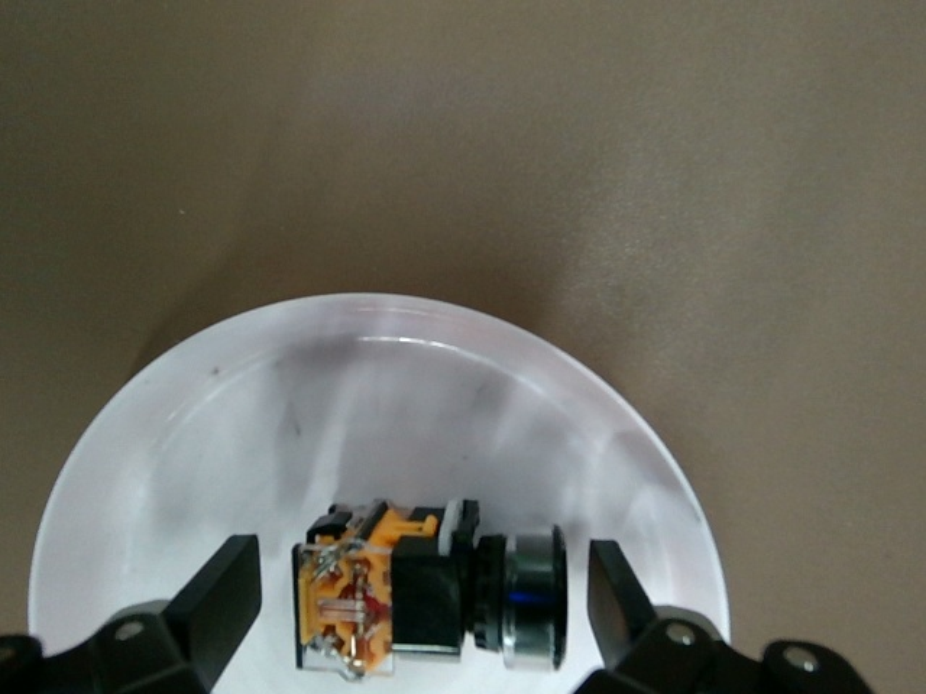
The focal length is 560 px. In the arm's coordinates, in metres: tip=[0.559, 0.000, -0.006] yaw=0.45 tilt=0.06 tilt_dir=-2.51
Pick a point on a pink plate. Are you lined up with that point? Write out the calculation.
Pink plate: at (203, 435)
Going straight down, the gripper lands at: (429, 552)
Offset right in the image ≈ -0.062 m
Offset up in the image ≈ 0.037 m
Image right, in the arm's axes = (cos(yaw), sin(yaw)) = (cos(0.45), sin(0.45)) = (0.900, 0.435)
Image up, in the arm's axes = (-sin(yaw), cos(yaw)) = (-0.435, 0.900)
Move = offset right × image right + offset up × image up = -0.062 × (0.900, 0.435) + 0.037 × (-0.435, 0.900) = (-0.072, 0.006) m
New position = tip + move = (0.559, 0.000) + (-0.072, 0.006) = (0.487, 0.006) m
Distance to move = √((-0.072)² + 0.006²) = 0.072 m
Lined up (within 0.02 m)? 0.072 ≥ 0.02, so no
